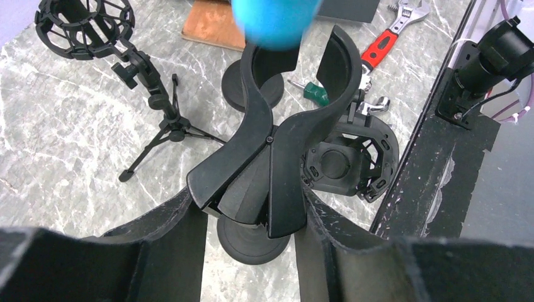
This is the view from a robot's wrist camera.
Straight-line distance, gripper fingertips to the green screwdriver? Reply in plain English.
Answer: Roughly 34.5 centimetres.
